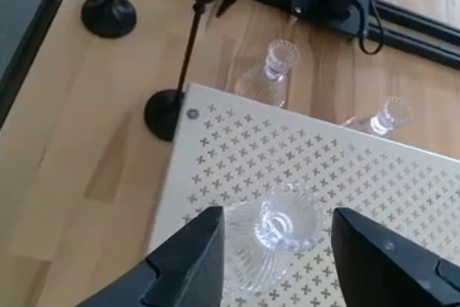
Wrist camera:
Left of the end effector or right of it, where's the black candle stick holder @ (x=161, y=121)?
left
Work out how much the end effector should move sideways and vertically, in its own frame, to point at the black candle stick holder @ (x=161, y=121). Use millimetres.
114 to the left, 84 down
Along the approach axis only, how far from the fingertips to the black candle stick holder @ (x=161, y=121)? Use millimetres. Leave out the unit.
378
